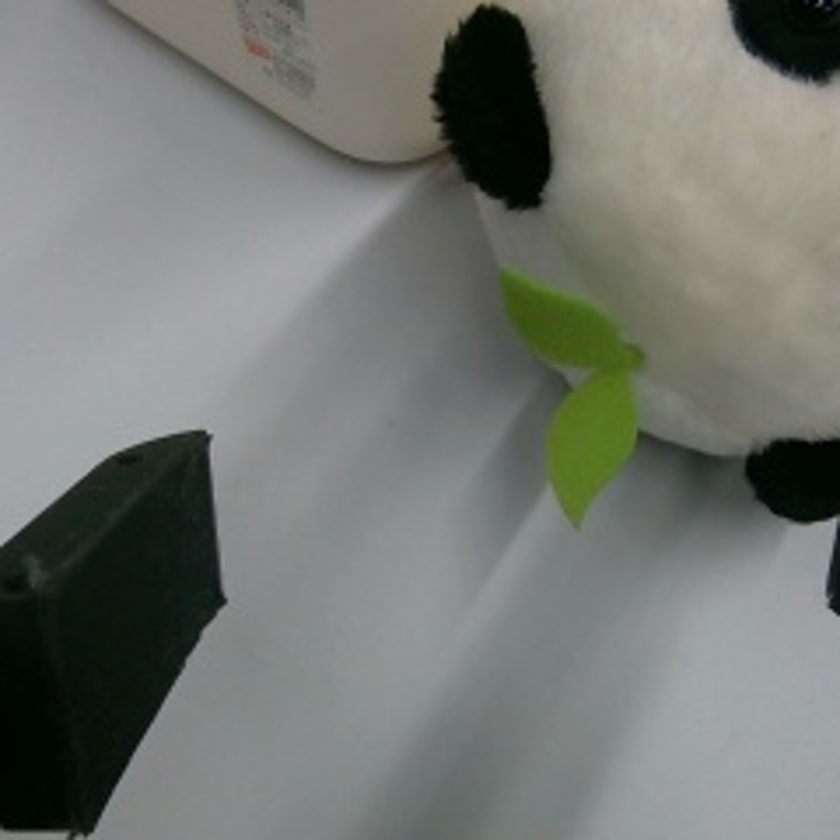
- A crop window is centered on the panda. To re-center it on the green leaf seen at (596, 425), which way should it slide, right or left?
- Left.
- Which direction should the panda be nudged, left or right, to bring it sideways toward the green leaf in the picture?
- Left.
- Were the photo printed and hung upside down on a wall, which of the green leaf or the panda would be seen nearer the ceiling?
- The green leaf.
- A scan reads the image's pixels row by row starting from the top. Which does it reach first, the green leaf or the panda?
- The panda.
